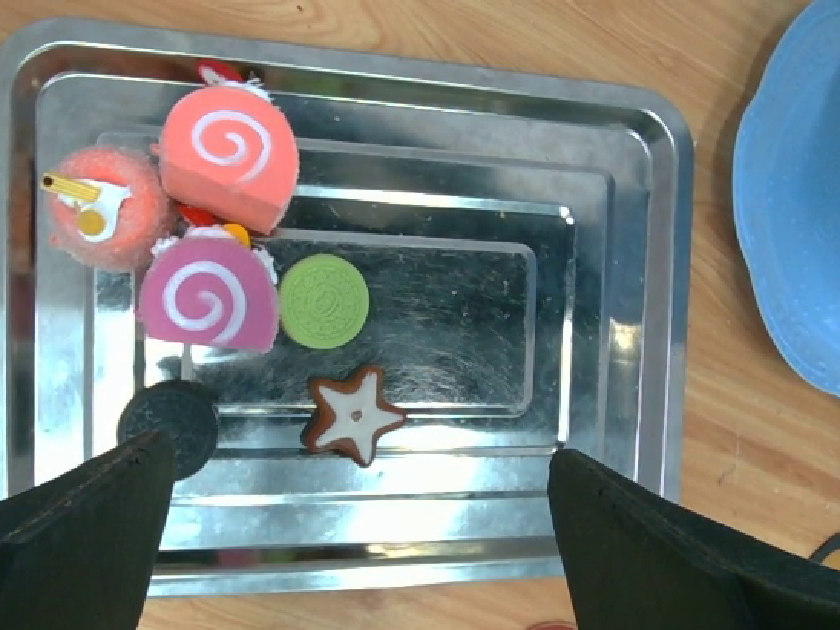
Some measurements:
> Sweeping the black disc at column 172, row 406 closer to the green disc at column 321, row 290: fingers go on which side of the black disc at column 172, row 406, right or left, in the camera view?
left
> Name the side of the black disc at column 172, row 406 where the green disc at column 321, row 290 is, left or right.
right
